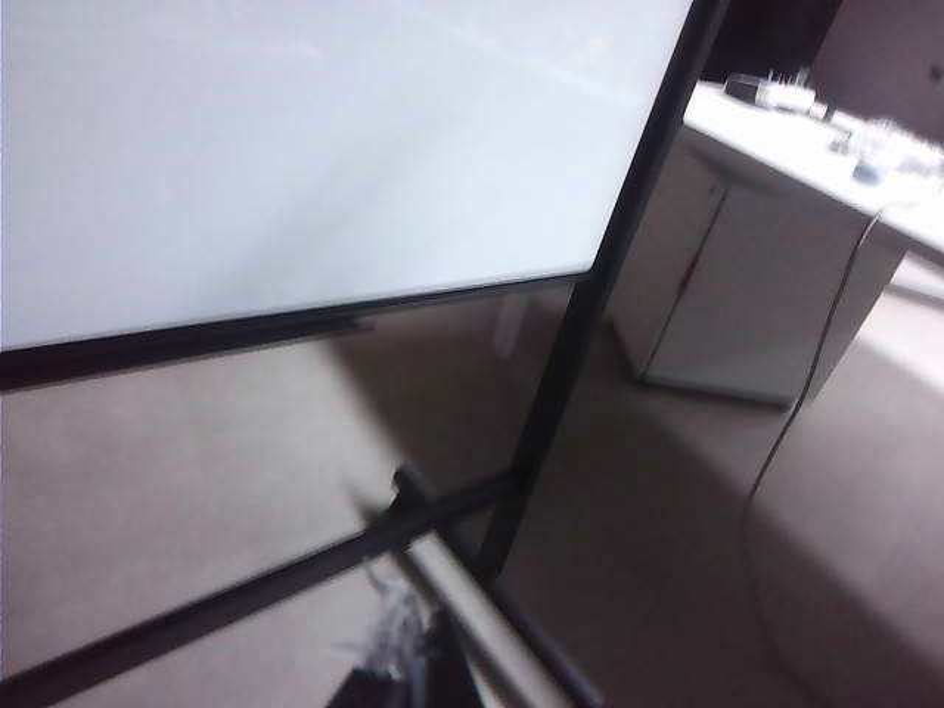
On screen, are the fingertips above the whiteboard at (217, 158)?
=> No
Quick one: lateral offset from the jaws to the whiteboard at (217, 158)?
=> Left by 16.6 cm
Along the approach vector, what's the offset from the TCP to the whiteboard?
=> 37.3 cm
